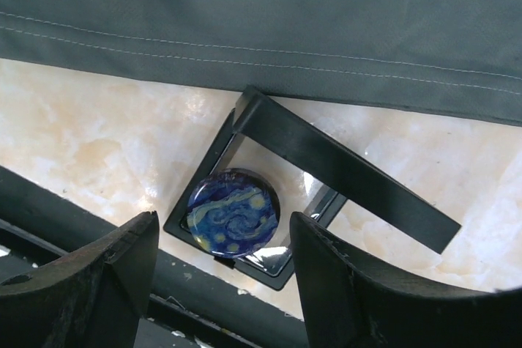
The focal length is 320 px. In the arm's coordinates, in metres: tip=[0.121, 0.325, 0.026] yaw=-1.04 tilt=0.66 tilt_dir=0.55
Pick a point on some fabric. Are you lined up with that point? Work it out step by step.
Fabric: pixel (435, 55)
Spot straight below the gripper: (221, 218)
Offset right in the picture ≈ 0.097 m
Offset up in the picture ≈ 0.075 m
Picture right, in the arm's axes = (cos(yaw), sin(yaw)) = (cos(-1.04), sin(-1.04)) = (0.506, -0.862)
Picture up, in the arm's axes = (-sin(yaw), cos(yaw)) = (0.862, 0.506)
Move = offset right × picture right + offset up × picture up = 0.097 × (0.506, -0.862) + 0.075 × (0.862, 0.506) = (0.114, -0.046) m
Goal = tip + move = (0.121, 0.325) + (0.114, -0.046) = (0.235, 0.279) m
Distance to move = √(0.114² + (-0.046)²) = 0.123 m
Lined up (within 0.02 m)? 0.123 ≥ 0.02, so no
